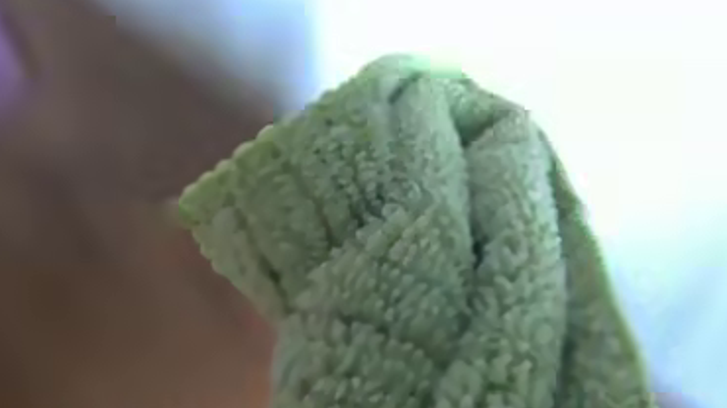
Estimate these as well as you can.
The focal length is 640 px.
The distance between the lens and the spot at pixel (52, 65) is 12 in.
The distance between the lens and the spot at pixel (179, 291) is 13 in.
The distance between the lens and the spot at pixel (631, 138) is 15 in.
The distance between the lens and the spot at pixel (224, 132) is 15 in.
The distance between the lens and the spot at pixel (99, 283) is 12 in.
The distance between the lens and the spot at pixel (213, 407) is 13 in.
